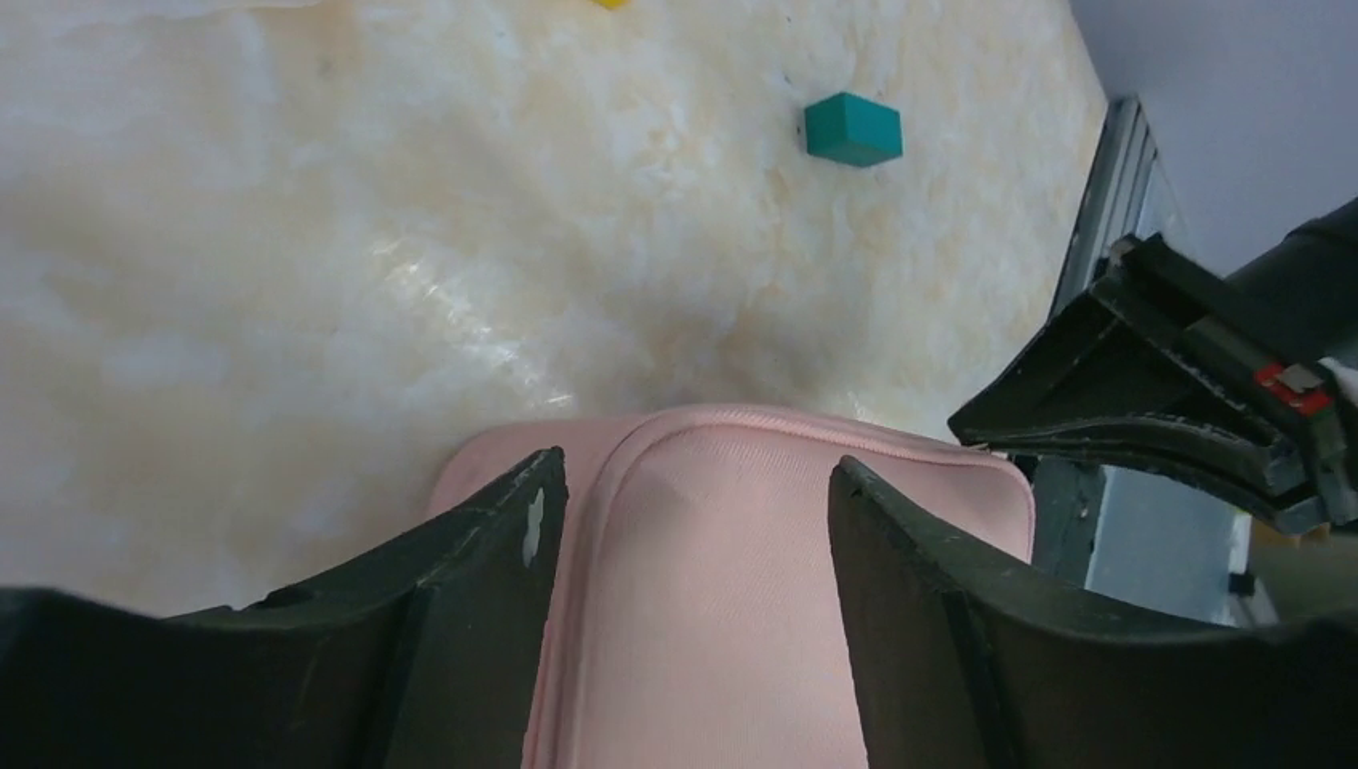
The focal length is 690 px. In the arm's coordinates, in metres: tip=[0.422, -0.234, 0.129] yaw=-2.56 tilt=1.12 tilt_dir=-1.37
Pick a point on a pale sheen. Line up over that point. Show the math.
Pale sheen: pixel (393, 225)
Going straight down, the gripper lands at: (626, 473)
Offset right in the image: about -0.038 m
Offset up in the image: about 0.077 m
Image right, in the arm's axes = (cos(yaw), sin(yaw)) = (cos(-2.56), sin(-2.56)) = (-0.836, -0.549)
Image up, in the arm's axes = (-sin(yaw), cos(yaw)) = (0.549, -0.836)
Move = offset right * image right + offset up * image up = -0.038 * (-0.836, -0.549) + 0.077 * (0.549, -0.836) = (0.074, -0.044) m
Goal = tip + move = (0.422, -0.234) + (0.074, -0.044) = (0.496, -0.278) m
Length of the move = sqrt(0.074^2 + (-0.044)^2) = 0.086 m
Already lined up (within 0.02 m)? 0.086 >= 0.02, so no
